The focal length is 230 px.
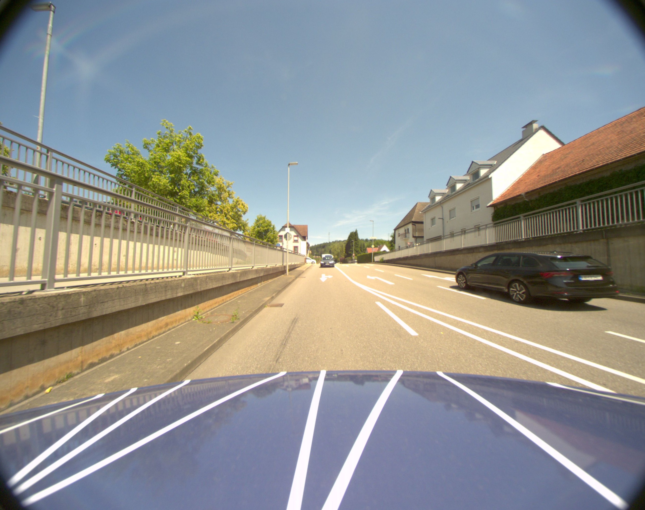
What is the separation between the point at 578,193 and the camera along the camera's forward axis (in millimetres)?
14349

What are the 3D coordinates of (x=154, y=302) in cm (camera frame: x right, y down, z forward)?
(-284, 76, 381)

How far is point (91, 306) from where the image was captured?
9.09 feet

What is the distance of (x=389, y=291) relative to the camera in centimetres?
978

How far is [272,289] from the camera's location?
1045cm

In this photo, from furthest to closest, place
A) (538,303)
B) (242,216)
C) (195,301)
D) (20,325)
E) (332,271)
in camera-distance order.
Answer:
(242,216) > (332,271) > (538,303) > (195,301) > (20,325)

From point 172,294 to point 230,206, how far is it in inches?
912

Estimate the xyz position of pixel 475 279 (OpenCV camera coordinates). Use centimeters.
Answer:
(562, 80, 838)

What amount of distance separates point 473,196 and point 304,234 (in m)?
41.9

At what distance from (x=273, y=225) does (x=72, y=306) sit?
40.7 meters

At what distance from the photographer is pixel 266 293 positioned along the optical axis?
9141 mm

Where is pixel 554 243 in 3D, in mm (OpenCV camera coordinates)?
(9577, -582, 9394)

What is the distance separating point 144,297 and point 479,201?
92.4 ft

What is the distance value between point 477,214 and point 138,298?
28.0 m

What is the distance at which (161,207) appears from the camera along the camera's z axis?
30.4 feet

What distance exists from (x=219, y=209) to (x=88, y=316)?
24.1m

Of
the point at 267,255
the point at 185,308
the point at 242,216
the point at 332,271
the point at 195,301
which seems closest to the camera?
the point at 185,308

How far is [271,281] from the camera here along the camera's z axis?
505 inches

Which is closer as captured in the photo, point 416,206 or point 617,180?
point 617,180

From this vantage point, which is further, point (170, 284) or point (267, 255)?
point (267, 255)

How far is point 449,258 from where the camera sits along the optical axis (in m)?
17.4

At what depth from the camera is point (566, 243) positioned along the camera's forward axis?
8.88m

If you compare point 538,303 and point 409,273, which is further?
point 409,273
